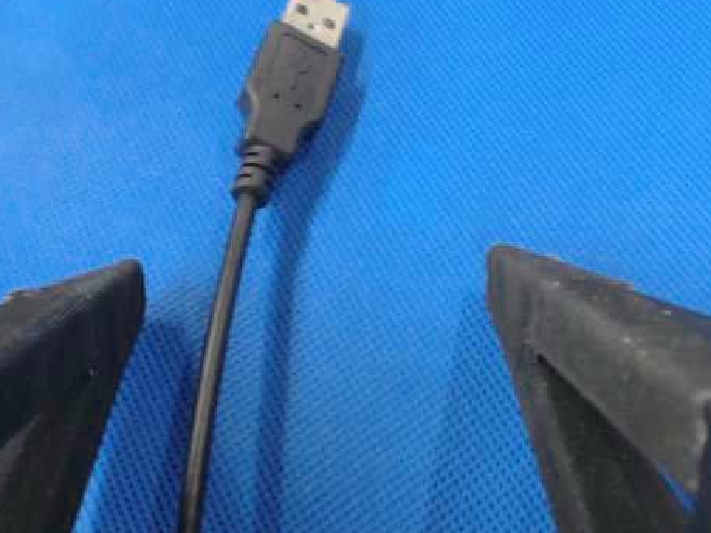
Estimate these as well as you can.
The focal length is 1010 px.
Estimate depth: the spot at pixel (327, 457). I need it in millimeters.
Approximately 156 mm.

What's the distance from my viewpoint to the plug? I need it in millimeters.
Approximately 173 mm.

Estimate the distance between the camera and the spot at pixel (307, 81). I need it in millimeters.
Approximately 173 mm.

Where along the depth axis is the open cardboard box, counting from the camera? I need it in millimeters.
Open cardboard box not found.

